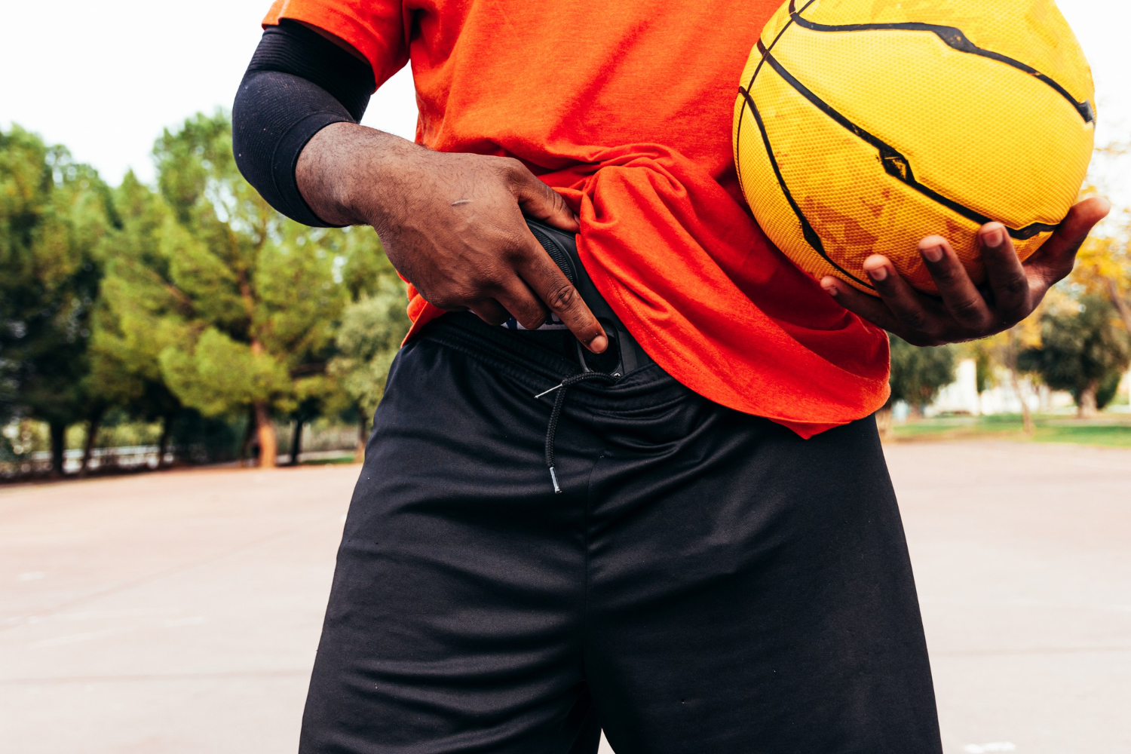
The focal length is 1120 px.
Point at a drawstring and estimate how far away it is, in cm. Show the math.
Position in the image: (559, 412)
Endpoints: (554, 491), (585, 372)
Span in pixels = √((585 - 554)² + (491 - 372)²) = 123 px
Actual span ≈ 8.8 cm
Distance = focal length × actual span / span in pixels = 1120 × 8.8 / 123 = 80.1 cm
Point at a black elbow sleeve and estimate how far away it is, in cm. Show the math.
Position in the image: (293, 110)
Endpoints: (264, 198), (318, 35)
Span in pixels = √((318 - 264)² + (198 - 35)²) = 172 px
Actual span ≈ 13.2 cm
Distance = focal length × actual span / span in pixels = 1120 × 13.2 / 172 = 86.0 cm
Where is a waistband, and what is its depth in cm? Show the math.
Position in the image: (547, 362)
Endpoints: (425, 326), (694, 393)
Span in pixels = √((694 - 425)² + (393 - 326)²) = 277 px
Actual span ≈ 20.4 cm
Distance = focal length × actual span / span in pixels = 1120 × 20.4 / 277 = 82.5 cm
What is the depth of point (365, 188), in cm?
77.1
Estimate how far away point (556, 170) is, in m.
0.853
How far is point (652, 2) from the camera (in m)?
0.846
